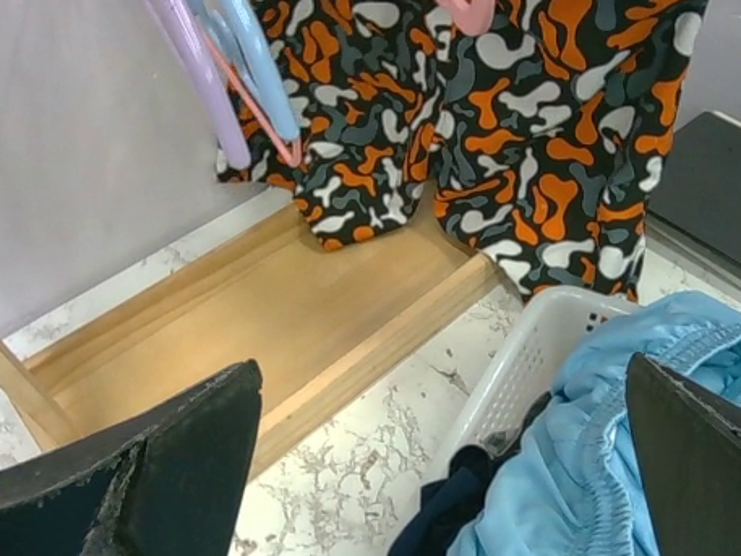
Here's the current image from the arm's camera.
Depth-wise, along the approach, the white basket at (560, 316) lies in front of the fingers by 27.4 cm.
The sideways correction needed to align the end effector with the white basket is 10.4 cm right.
